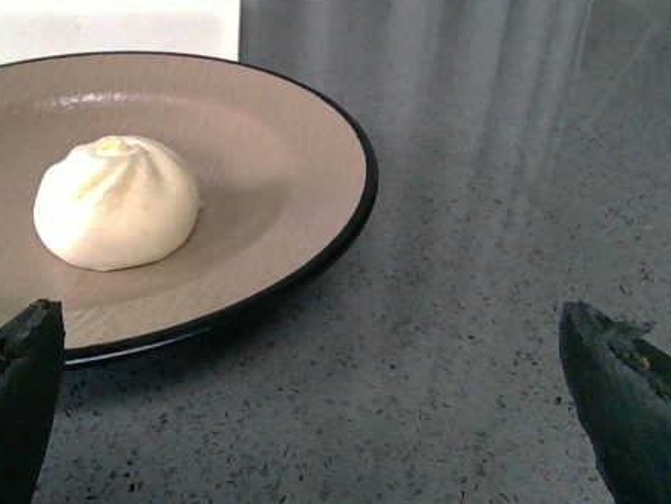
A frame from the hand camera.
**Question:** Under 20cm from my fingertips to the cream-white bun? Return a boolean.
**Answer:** true

